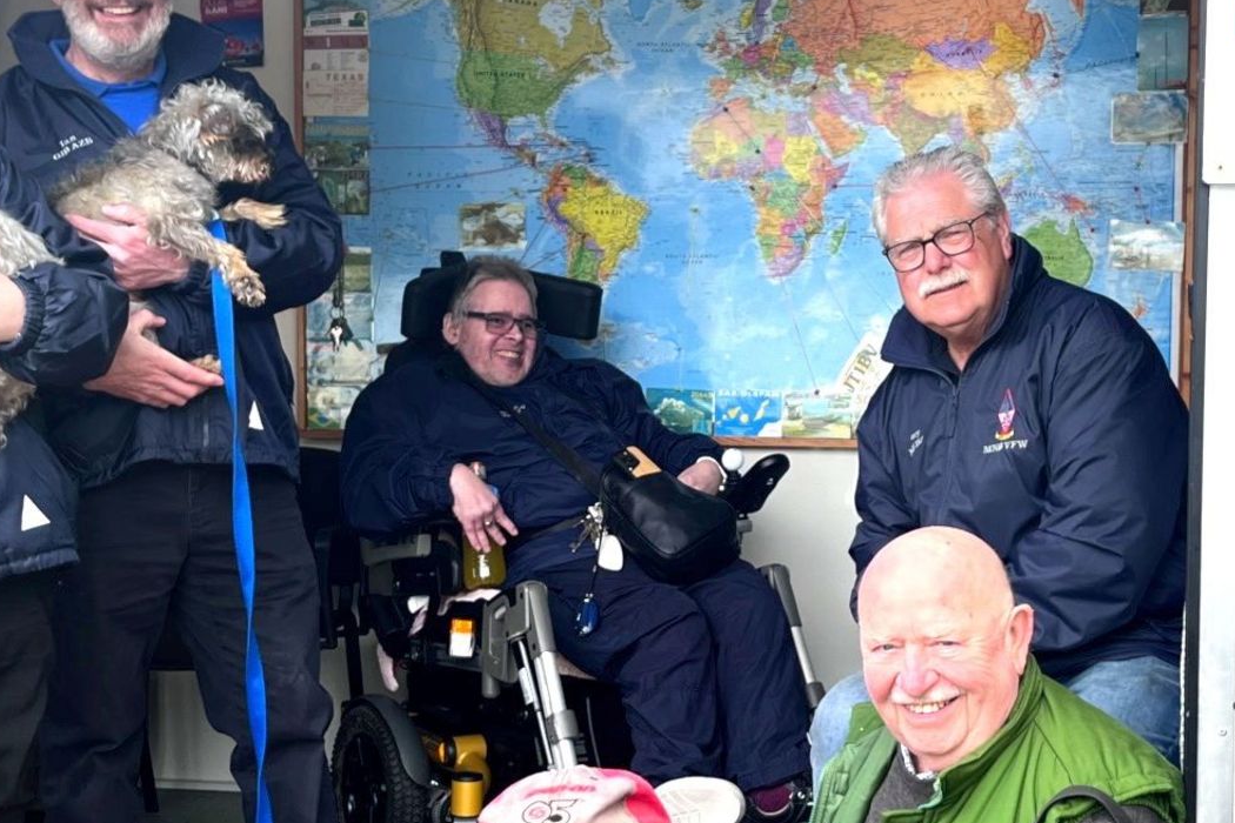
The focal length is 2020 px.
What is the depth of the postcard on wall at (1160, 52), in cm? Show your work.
Edges: (1164, 14), (1164, 90)
Real size ≈ 18.8 cm
Size in the image = 90 − 14 = 76 px
Depth = focal length × real size / size in the image = 2020 × 18.8 / 76 = 499.7 cm
